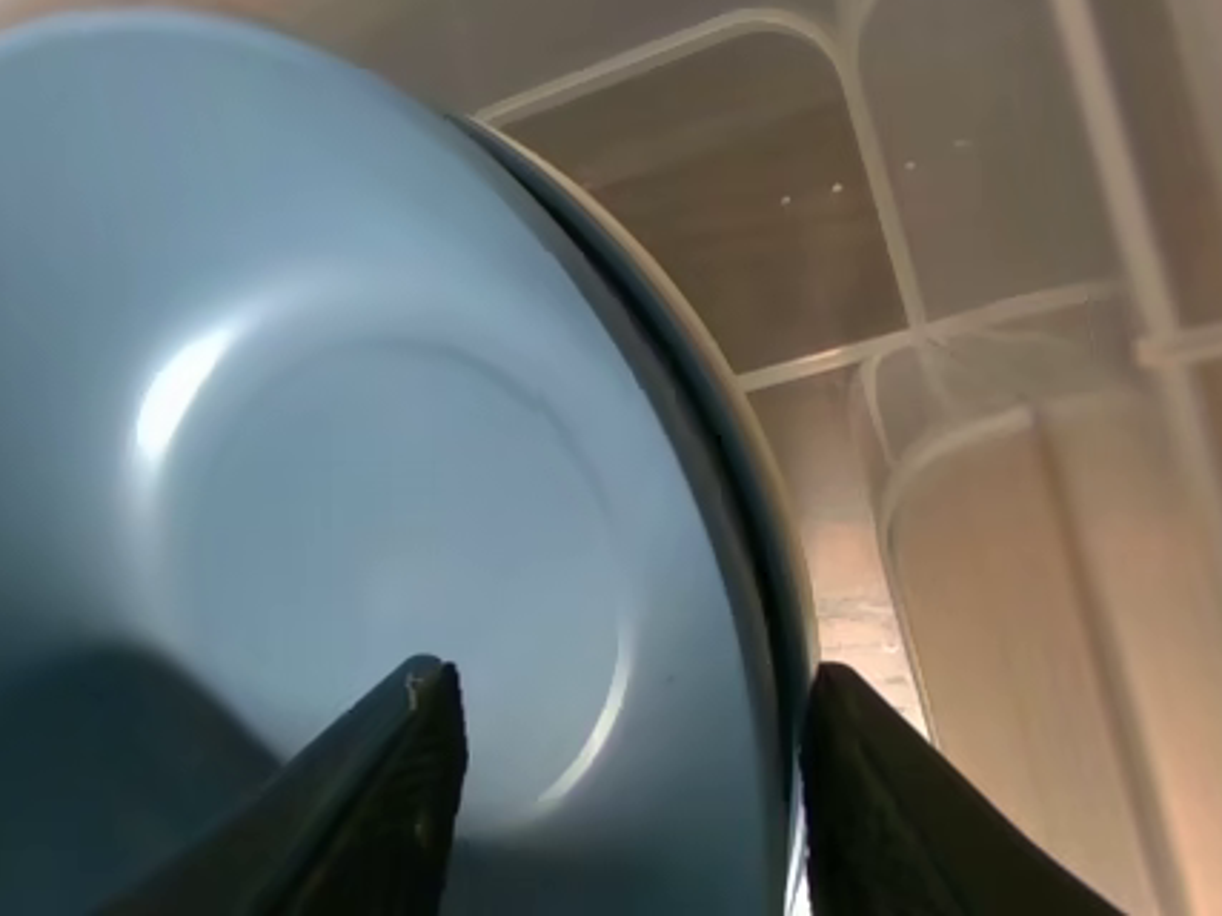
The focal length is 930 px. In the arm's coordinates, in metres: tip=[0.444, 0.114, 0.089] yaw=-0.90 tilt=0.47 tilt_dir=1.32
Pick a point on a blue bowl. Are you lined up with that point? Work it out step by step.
Blue bowl: at (204, 485)
Going straight down, the gripper lands at: (766, 545)
Error right in the image ≈ -0.091 m
Error up in the image ≈ 0.015 m
Image right, in the arm's axes = (cos(yaw), sin(yaw)) = (cos(-0.90), sin(-0.90)) = (0.622, -0.783)
Image up, in the arm's axes = (-sin(yaw), cos(yaw)) = (0.783, 0.622)
Move = error right × image right + error up × image up = -0.091 × (0.622, -0.783) + 0.015 × (0.783, 0.622) = (-0.045, 0.081) m
Target = tip + move = (0.444, 0.114) + (-0.045, 0.081) = (0.399, 0.195) m
Length of the move = √((-0.045)² + 0.081²) = 0.093 m
Lined up (within 0.02 m)? 0.093 ≥ 0.02, so no
